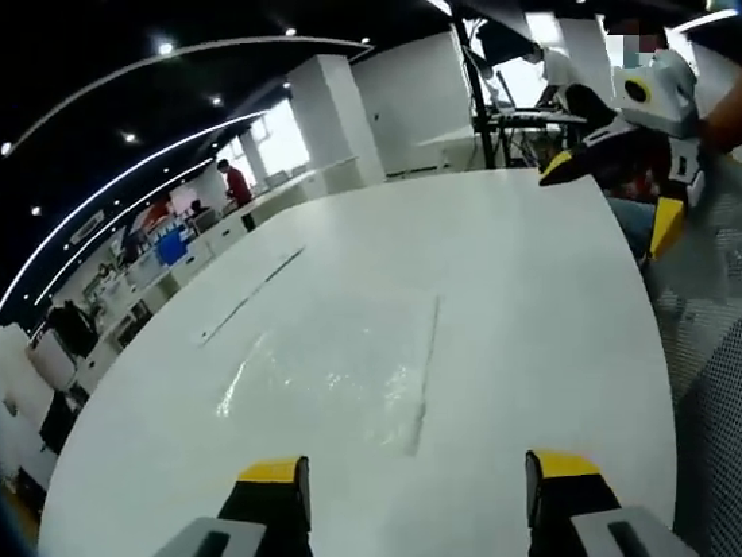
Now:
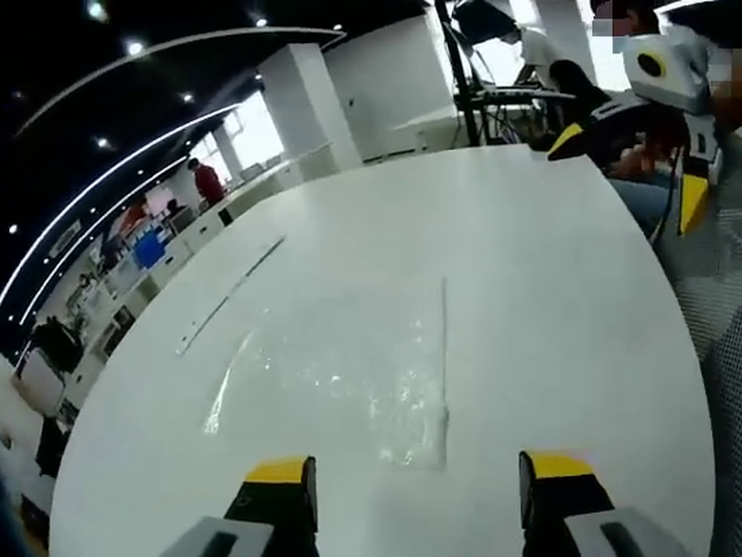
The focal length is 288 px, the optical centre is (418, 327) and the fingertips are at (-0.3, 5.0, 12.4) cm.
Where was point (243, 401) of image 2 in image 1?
[254, 393]
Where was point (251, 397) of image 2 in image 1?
[261, 390]
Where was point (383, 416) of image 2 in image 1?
[377, 410]
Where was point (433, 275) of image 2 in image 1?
[435, 289]
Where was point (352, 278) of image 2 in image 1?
[362, 289]
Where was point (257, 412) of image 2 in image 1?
[265, 402]
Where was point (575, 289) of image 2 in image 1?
[558, 305]
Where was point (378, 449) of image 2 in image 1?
[372, 443]
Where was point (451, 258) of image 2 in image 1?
[453, 273]
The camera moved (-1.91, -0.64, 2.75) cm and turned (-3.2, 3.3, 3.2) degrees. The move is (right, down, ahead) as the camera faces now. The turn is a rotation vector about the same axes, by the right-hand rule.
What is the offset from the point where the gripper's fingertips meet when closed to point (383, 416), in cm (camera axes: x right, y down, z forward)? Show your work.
In image 1: (377, 410)
Lens distortion: small
With the camera's turn undone = (377, 410) rotated by (3.2, -3.3, -3.2) degrees = (365, 396)
Parallax in y = 396 - 416 = -20 px
Pixels from centre = 396 - 327 = 69 px
Depth = (focal length × move down - pixels from centre × move ahead) / parallax = (288 × (-0.64) - 69 × 2.75) / (-20) = (-184.32 - 189.75) / (-20) = -374.07 / (-20) = 18.7 cm
Right of the camera ≈ -2.3 cm
Down from the camera ≈ 6.0 cm
From the fingertips = (right, down, depth) - fingertips = (-2.3, 6.0, 18.7) - (-0.3, 5.0, 12.4) = (-2.0, 1.0, 6.3) cm
Between the fingers? no
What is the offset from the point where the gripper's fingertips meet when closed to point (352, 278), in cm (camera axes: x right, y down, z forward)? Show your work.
In image 1: (362, 289)
Lens distortion: too large to triangulate
Depth by eye ≈ 31.5 cm
Right of the camera ≈ -7.4 cm
Down from the camera ≈ -5.5 cm
From the fingertips = (right, down, depth) - fingertips = (-7.4, -5.5, 31.5) - (-0.3, 5.0, 12.4) = (-7.1, -10.5, 19.1) cm
Between the fingers? no
